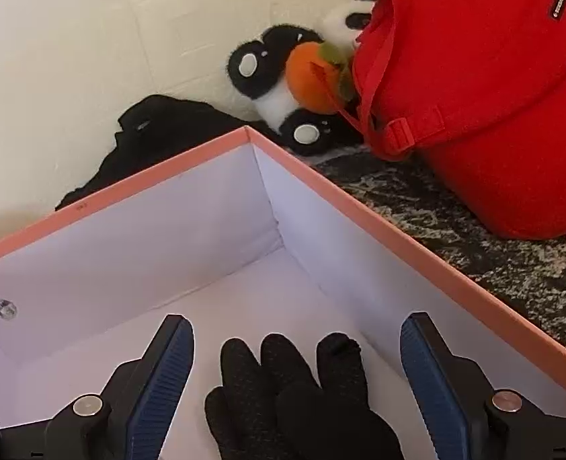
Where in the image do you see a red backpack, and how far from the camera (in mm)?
(542, 70), 295 mm

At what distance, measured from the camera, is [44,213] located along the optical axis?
69.3 cm

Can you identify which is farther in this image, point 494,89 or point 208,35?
point 208,35

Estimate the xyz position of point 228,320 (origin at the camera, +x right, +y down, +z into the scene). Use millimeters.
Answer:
(-45, 75, 337)

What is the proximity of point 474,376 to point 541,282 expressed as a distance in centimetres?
27.8

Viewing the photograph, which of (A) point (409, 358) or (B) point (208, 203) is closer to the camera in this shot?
(A) point (409, 358)

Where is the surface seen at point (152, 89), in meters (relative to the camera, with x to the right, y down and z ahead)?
(-0.226, -0.240, 0.657)

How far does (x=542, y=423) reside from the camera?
0.06 meters

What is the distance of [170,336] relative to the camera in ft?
0.34

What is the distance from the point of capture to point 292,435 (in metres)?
0.21

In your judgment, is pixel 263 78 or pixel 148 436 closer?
pixel 148 436

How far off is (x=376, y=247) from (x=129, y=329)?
0.25 metres

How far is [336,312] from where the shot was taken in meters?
0.32

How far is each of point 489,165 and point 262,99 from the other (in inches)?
14.86

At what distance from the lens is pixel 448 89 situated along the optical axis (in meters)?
0.34

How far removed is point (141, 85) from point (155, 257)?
42.2 centimetres

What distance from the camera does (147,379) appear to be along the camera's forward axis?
0.09 metres

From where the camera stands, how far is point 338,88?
50.4 cm
